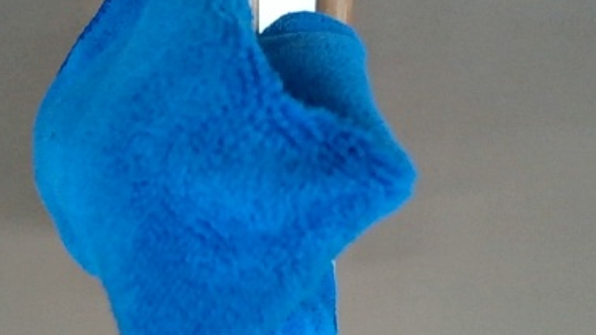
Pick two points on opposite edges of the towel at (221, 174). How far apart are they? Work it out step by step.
Physical span ≈ 7.9 cm
Opposite edges: (64, 243), (377, 106)
Span in pixels = √((377 − 64)² + (243 − 106)²) = 342 px
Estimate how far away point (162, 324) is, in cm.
12.6
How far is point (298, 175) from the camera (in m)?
0.127
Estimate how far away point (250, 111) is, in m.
0.130
